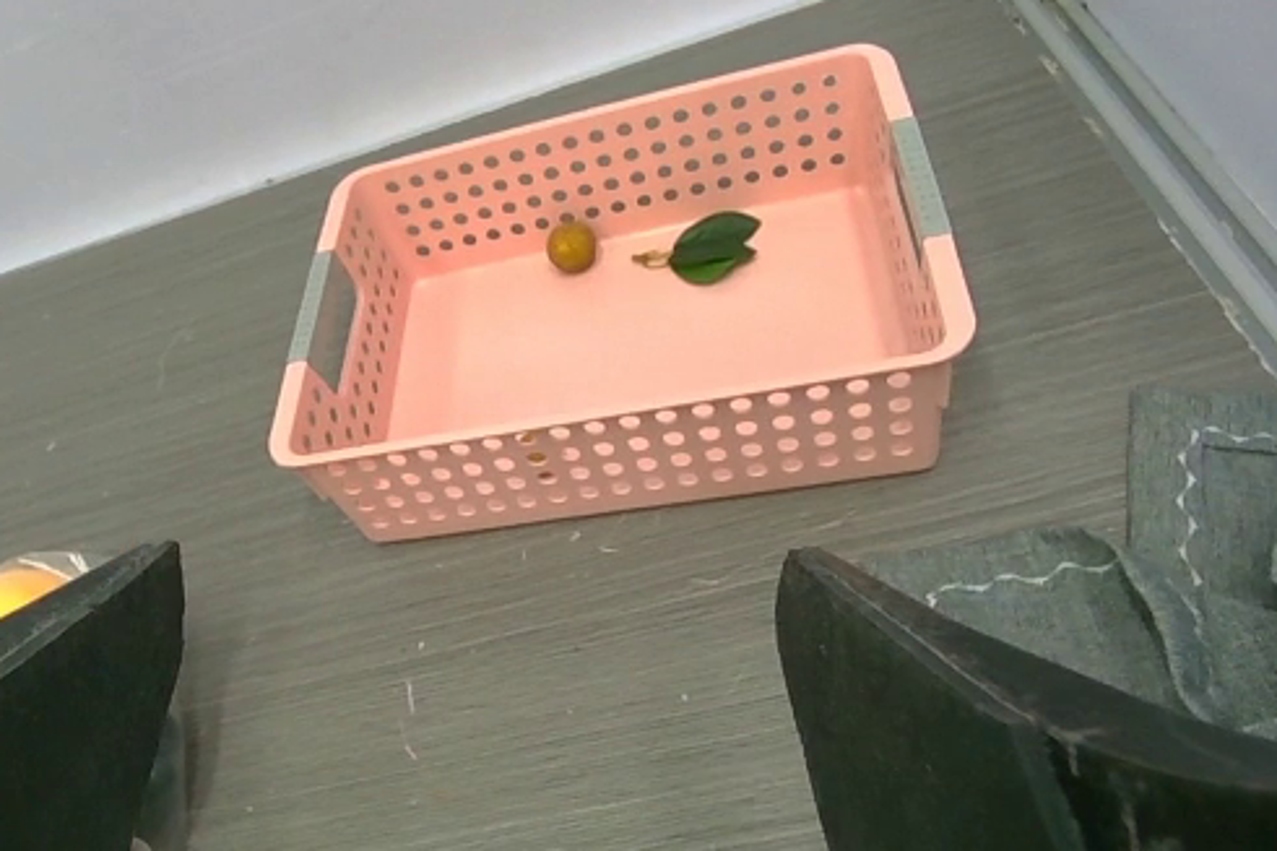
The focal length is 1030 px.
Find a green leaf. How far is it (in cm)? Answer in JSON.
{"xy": [716, 238], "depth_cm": 55.0}
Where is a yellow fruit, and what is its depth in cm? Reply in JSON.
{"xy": [570, 245], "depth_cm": 56.8}
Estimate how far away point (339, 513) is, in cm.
53.6
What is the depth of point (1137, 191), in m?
0.494
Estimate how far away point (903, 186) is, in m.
0.449
